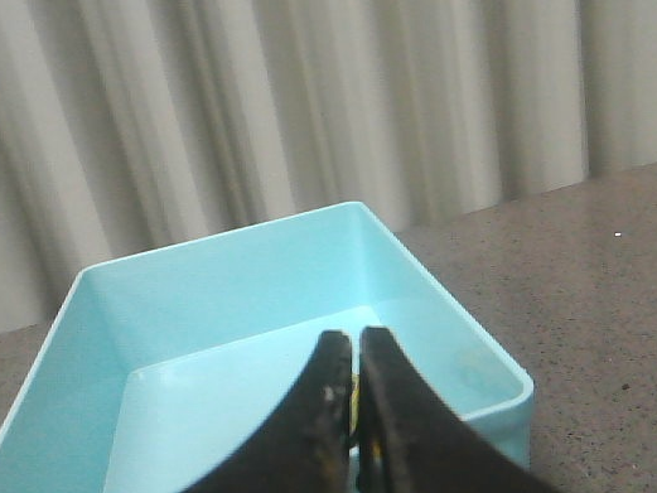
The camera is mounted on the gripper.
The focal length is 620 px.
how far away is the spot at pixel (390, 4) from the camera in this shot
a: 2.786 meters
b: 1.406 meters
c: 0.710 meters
c
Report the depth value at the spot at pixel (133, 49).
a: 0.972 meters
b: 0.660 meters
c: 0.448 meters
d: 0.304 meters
b
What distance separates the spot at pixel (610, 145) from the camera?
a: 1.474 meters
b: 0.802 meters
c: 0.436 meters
b
